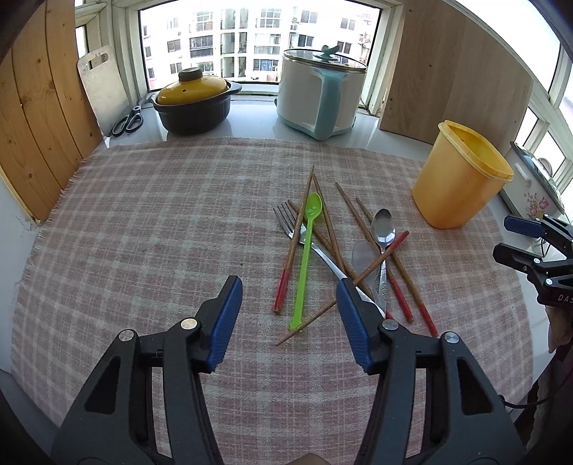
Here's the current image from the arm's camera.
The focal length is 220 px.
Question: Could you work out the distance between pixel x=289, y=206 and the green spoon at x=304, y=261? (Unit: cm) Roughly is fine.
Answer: ~9 cm

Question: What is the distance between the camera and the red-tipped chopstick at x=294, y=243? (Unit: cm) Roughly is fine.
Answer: ~25 cm

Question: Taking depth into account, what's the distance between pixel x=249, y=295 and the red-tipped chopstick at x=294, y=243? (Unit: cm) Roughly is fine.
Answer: ~8 cm

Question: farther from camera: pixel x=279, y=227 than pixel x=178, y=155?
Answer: no

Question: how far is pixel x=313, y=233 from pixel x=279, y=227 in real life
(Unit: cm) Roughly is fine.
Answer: ~4 cm

